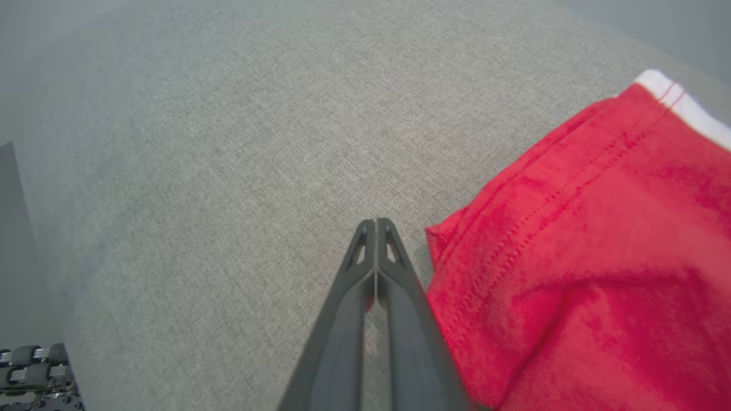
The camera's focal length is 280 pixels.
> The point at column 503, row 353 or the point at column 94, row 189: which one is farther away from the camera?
point at column 94, row 189
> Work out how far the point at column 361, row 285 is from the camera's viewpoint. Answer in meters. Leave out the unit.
0.075
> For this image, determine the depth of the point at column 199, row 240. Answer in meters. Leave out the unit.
0.152
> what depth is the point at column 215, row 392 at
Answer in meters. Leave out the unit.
0.121
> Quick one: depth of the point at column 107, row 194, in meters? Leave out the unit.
0.178
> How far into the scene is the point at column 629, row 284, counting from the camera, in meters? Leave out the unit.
0.076
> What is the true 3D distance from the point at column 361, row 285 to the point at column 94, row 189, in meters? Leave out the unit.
0.213
